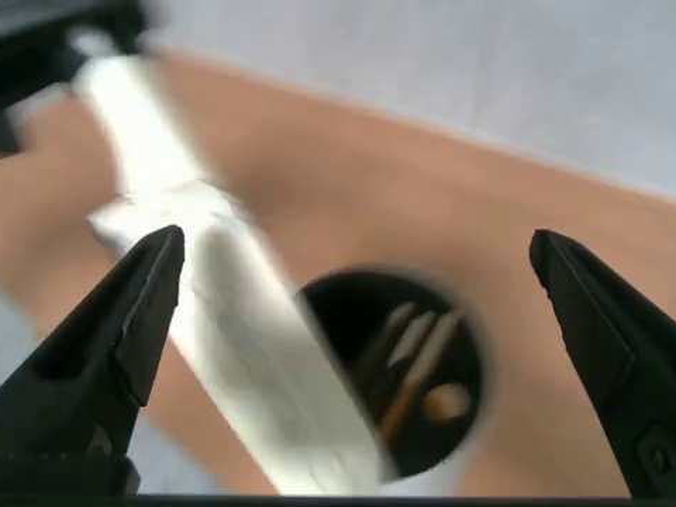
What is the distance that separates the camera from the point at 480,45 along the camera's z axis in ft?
2.078

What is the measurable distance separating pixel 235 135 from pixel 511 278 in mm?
560

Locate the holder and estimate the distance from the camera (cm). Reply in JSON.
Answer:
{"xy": [393, 368], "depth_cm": 31.2}

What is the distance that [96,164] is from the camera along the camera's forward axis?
852mm

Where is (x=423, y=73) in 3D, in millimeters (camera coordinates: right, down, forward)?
(131, -278, 716)

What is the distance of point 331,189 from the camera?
0.743 m

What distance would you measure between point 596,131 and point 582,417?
0.377 m

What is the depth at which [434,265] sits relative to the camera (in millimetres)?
622

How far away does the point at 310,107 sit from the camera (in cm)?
88.4

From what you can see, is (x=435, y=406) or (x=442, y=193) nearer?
(x=435, y=406)

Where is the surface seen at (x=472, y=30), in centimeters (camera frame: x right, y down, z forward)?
(18.1, -30.1, 62.4)

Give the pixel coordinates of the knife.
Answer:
(247, 324)

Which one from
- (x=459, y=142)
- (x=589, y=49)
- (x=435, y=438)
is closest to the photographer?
(x=435, y=438)

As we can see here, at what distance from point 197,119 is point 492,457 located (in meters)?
0.791

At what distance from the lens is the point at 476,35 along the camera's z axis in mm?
628

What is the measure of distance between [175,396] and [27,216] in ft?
1.577

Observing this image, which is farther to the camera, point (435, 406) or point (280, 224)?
point (280, 224)

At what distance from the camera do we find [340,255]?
0.647m

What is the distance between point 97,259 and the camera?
0.680 meters
